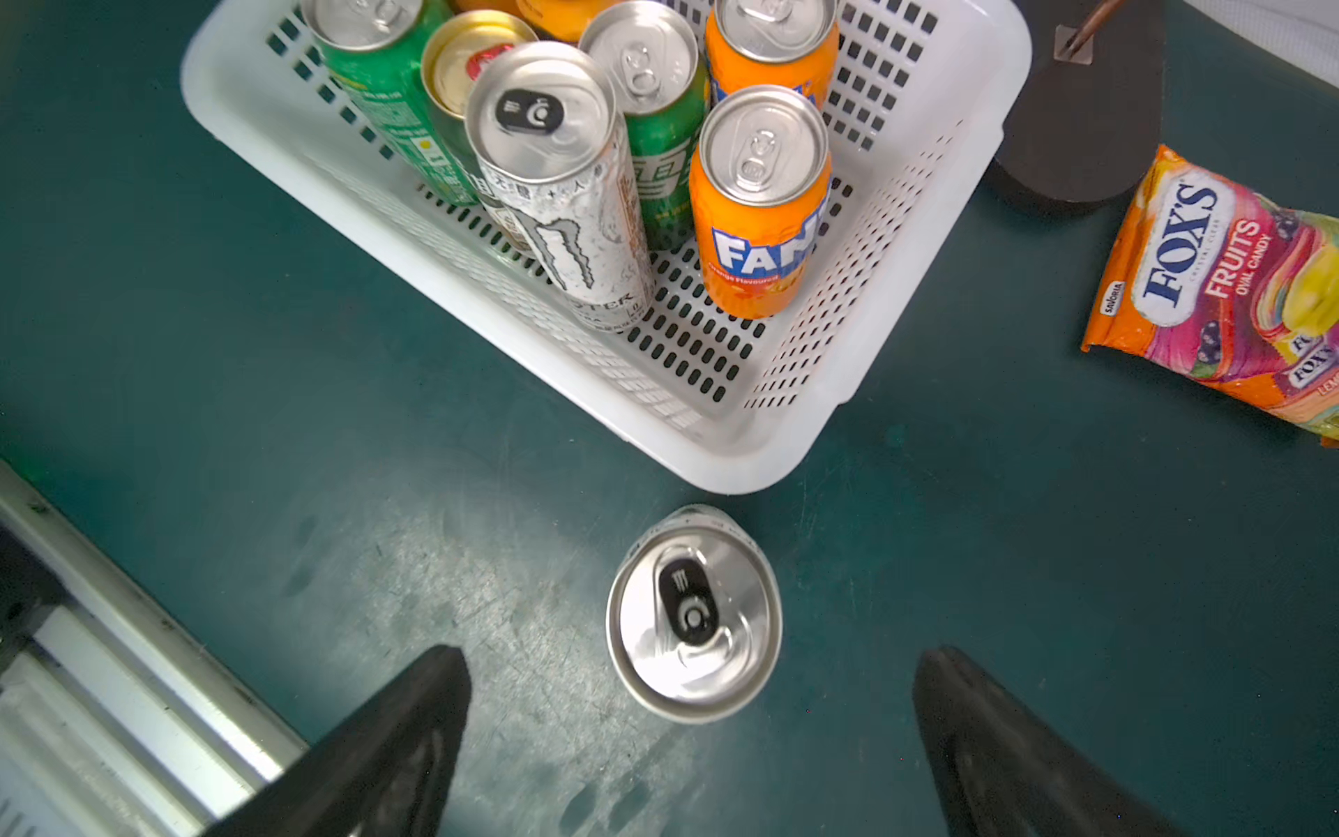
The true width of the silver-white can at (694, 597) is 57 mm.
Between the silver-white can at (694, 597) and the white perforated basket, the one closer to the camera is the silver-white can.
